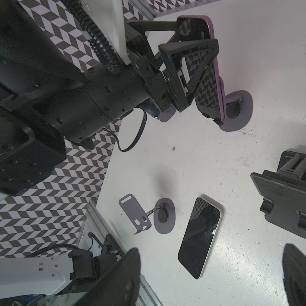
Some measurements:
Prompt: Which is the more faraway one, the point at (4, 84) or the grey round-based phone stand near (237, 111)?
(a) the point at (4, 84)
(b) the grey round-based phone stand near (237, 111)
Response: (b)

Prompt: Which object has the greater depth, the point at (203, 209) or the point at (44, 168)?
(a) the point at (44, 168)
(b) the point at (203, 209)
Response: (b)

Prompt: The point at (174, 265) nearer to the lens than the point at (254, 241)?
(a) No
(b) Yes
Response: (a)

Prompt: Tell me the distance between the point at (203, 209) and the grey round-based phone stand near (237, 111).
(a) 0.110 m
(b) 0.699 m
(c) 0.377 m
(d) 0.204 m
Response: (d)

